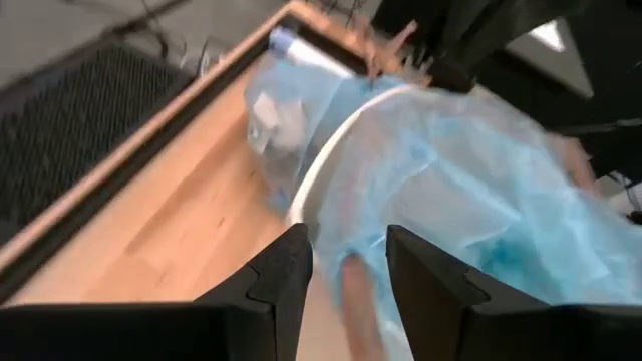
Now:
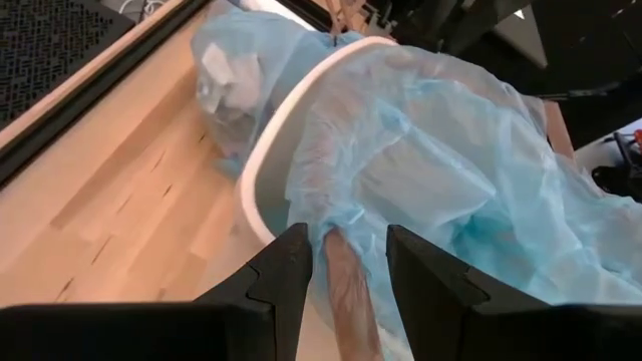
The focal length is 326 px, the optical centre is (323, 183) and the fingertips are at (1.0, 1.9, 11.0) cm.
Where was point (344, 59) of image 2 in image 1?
[377, 104]
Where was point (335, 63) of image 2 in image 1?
[369, 108]
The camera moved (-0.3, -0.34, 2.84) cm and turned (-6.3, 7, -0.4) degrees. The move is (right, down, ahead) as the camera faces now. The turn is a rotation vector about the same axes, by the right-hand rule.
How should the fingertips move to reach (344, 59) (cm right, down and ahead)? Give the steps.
In image 1: (377, 104)
Lens distortion: small, but there's too little parallax to triangulate reliably
Estimated depth ≈ 19.4 cm
Right of the camera = (x - centre x) · depth / focal length = (344 - 323) · 19.4 / 326 = 1.2 cm
Down from the camera = (y - centre y) · depth / focal length = (59 - 183) · 19.4 / 326 = -7.4 cm
Offset = (right, down, depth) - fingertips = (1.2, -7.4, 19.4) - (1.0, 1.9, 11.0) = (0.2, -9.3, 8.4) cm
Is that point where the fingertips would close? no
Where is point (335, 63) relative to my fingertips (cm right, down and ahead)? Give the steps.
In image 1: (369, 108)
Lens distortion: small
Corrected for the turn = (369, 108) rotated by (6.3, -7, 0.4) degrees = (330, 70)
Parallax in y = 70 - 63 = 7 px, too small to triangulate
Estimated depth ≈ 19.1 cm
Right of the camera = (x - centre x) · depth / focal length = (335 - 323) · 19.1 / 326 = 0.7 cm
Down from the camera = (y - centre y) · depth / focal length = (63 - 183) · 19.1 / 326 = -7.0 cm
Offset = (right, down, depth) - fingertips = (0.7, -7.0, 19.1) - (1.0, 1.9, 11.0) = (-0.3, -8.9, 8.1) cm
Is that point where the fingertips would close? no
